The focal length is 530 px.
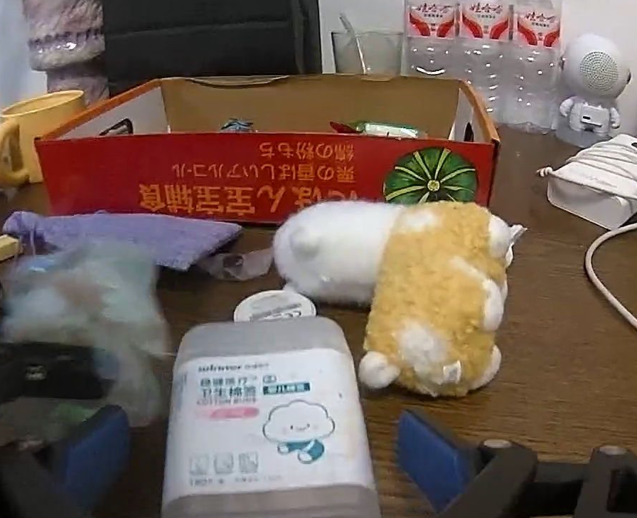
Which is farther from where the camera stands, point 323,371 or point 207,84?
point 207,84

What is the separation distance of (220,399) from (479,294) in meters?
0.106

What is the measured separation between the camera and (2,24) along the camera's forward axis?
0.723 metres

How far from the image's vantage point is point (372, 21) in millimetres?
613

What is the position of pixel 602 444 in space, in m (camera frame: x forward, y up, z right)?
(0.189, -0.075, 0.121)

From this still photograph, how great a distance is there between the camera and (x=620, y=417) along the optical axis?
7.90 inches

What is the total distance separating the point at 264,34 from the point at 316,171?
0.292 metres

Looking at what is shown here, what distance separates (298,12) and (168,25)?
6.11 inches

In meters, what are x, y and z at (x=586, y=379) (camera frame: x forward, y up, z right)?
(0.223, -0.055, 0.128)

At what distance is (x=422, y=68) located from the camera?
580mm

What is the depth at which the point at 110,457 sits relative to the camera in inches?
4.29

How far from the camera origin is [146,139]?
0.330 meters

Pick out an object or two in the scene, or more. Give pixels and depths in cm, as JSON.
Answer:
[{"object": "table", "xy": [602, 381], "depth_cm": 22.1}, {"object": "box", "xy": [264, 183], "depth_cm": 33.5}, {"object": "unheld swab case", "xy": [268, 434], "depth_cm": 14.1}]

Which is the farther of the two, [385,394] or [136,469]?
[385,394]

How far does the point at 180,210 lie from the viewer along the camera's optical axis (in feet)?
1.168

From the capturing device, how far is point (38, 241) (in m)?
0.289

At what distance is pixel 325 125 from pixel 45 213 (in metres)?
0.286

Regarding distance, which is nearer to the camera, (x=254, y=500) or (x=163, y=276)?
(x=254, y=500)
